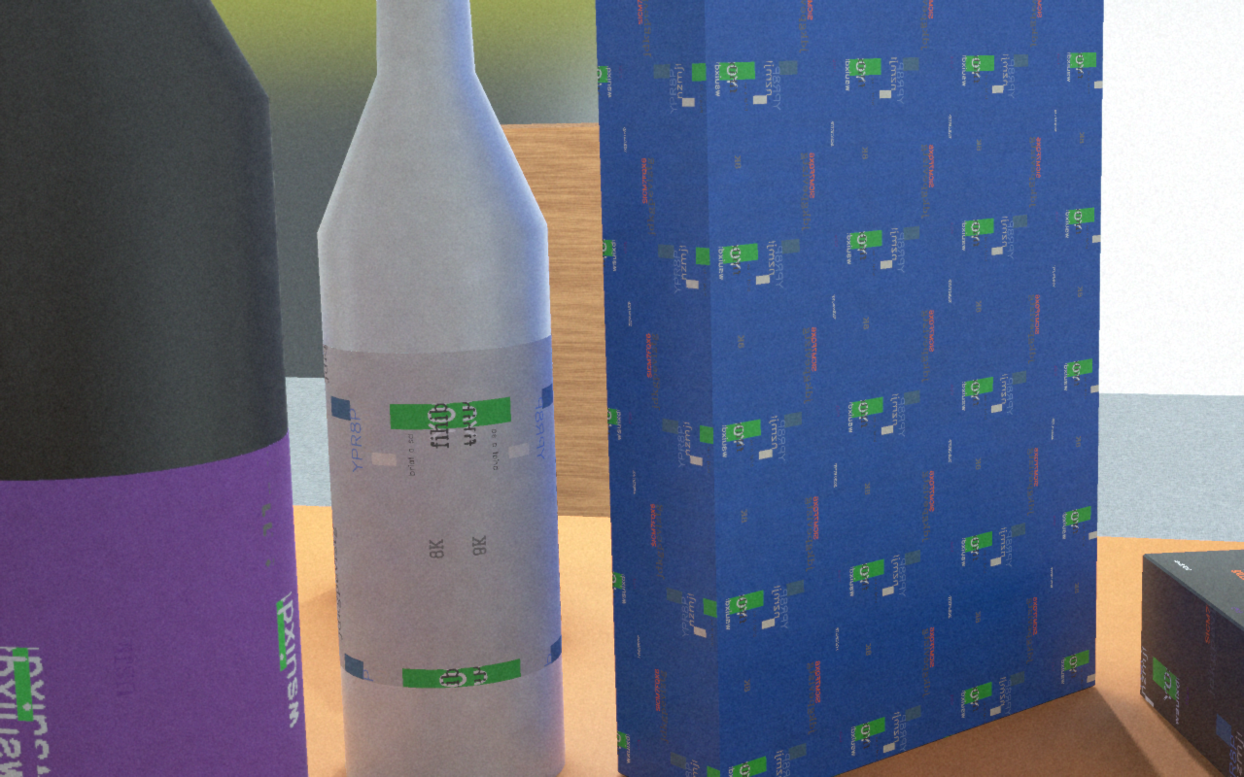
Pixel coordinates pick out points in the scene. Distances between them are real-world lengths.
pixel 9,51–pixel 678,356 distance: 260mm
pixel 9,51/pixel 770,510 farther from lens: Pixel 770,510
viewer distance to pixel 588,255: 2407mm
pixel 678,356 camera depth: 610mm
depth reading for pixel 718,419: 602mm
